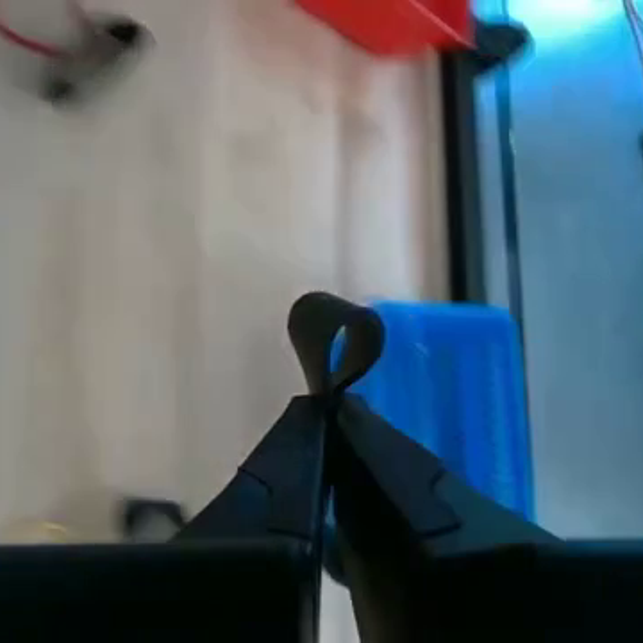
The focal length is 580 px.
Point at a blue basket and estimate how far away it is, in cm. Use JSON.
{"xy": [442, 386], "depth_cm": 36.8}
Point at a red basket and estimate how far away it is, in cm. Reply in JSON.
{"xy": [395, 27], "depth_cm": 35.9}
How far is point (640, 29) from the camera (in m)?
2.726
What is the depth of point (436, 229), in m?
0.403
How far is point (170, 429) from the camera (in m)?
0.276
